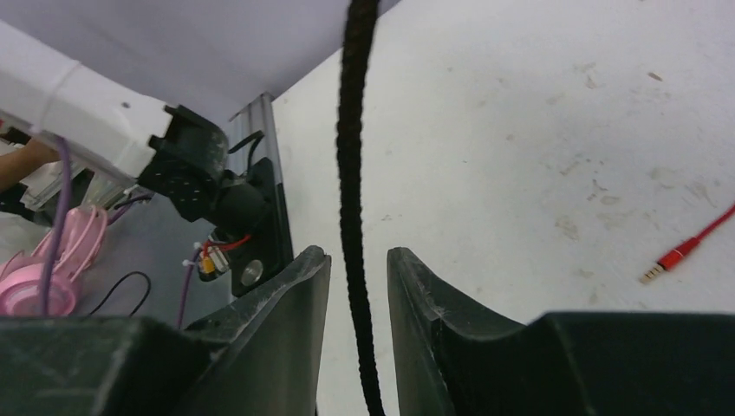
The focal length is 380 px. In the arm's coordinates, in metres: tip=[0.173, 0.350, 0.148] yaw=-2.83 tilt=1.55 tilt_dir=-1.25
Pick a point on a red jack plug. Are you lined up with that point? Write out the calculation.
Red jack plug: at (672, 256)
Going straight down, the gripper lands at: (477, 352)
Offset right in the image ≈ 0.123 m
Offset up in the image ≈ 0.032 m
Image right, in the arm's axes = (cos(yaw), sin(yaw)) = (cos(-2.83), sin(-2.83)) = (-0.952, -0.307)
Image up, in the arm's axes = (-sin(yaw), cos(yaw)) = (0.307, -0.952)
Move = offset right * image right + offset up * image up = 0.123 * (-0.952, -0.307) + 0.032 * (0.307, -0.952) = (-0.107, -0.068) m
Target = tip + move = (0.173, 0.350) + (-0.107, -0.068) = (0.066, 0.282) m
Distance to move = sqrt((-0.107)^2 + (-0.068)^2) = 0.127 m
Lined up (within 0.02 m)? 0.127 >= 0.02, so no
